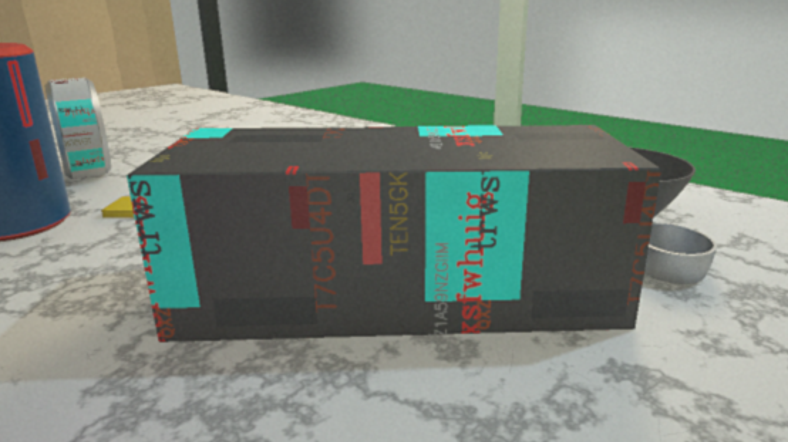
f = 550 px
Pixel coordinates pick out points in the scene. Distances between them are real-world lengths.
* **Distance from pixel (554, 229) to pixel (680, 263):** 105 mm
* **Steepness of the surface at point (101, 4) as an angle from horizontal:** 90 degrees
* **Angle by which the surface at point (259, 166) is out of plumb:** 88 degrees
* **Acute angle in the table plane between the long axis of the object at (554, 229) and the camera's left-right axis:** 0 degrees
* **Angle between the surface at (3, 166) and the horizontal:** 90 degrees
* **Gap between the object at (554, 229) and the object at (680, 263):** 26 mm
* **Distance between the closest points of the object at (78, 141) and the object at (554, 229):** 196 mm
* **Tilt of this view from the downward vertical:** 67 degrees
